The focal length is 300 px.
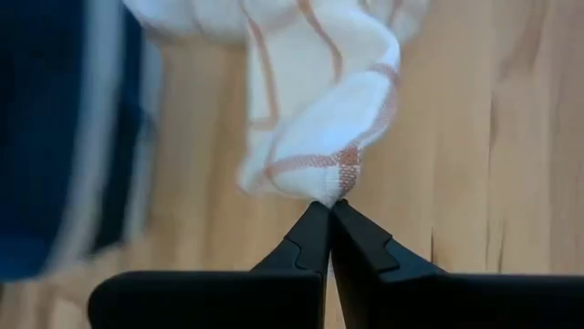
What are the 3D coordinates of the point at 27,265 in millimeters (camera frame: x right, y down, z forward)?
(-198, 73, 217)

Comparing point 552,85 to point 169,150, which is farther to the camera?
point 169,150

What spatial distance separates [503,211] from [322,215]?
0.247 meters

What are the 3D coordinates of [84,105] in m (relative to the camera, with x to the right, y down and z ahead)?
(-0.162, -0.048, 0.225)

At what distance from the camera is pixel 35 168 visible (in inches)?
8.15

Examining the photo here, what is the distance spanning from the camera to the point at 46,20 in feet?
0.694

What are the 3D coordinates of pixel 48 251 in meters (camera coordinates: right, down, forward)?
(-0.182, 0.062, 0.216)

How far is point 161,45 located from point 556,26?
450 mm

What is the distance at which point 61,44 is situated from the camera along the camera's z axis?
216 millimetres

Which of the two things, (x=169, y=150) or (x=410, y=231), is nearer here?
(x=410, y=231)

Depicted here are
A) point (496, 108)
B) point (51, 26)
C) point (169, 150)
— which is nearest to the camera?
point (51, 26)

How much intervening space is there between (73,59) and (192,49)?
0.187 metres

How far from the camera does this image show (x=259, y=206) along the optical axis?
1.068ft

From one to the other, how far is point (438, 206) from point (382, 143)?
0.080 meters

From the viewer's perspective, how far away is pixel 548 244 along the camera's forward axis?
0.249 m

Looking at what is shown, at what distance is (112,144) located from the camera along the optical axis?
0.842 feet

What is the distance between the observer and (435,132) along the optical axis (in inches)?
11.34

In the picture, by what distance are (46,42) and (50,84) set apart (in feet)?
0.099

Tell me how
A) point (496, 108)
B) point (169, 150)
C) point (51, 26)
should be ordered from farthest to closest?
point (169, 150), point (496, 108), point (51, 26)

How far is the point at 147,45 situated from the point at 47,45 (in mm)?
128

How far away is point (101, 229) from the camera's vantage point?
25.8cm

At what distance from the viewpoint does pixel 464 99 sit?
285 millimetres
